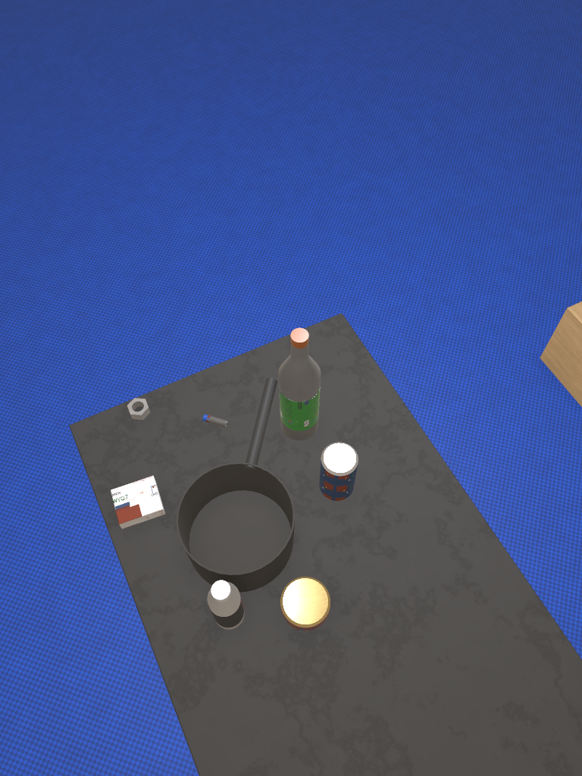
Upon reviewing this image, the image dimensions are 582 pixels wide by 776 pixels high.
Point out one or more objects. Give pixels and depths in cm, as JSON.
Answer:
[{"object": "can", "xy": [338, 470], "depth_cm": 115.5}, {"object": "box", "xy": [137, 502], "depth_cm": 123.0}]

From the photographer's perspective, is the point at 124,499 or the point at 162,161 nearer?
the point at 124,499

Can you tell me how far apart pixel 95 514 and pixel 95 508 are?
0.066ft

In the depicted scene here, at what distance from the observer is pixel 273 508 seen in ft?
4.08

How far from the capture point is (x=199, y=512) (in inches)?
48.89

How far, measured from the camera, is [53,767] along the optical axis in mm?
1659

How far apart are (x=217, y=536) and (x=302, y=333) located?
1.355ft

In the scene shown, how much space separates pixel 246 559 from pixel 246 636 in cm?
13.1

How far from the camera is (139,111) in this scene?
9.963ft

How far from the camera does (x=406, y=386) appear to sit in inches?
88.20

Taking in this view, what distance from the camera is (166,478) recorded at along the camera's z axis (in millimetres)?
1284

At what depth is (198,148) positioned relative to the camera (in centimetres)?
289.9

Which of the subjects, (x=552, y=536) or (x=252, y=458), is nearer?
(x=252, y=458)

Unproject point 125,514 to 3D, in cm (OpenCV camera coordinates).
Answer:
(-30.4, 23.3, 121.7)

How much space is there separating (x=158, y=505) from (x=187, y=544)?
0.310ft

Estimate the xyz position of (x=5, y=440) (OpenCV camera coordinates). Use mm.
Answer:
(-922, 170, 2147)

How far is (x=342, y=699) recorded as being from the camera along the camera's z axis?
1.07 meters

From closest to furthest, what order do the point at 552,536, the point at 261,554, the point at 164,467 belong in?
the point at 261,554 → the point at 164,467 → the point at 552,536
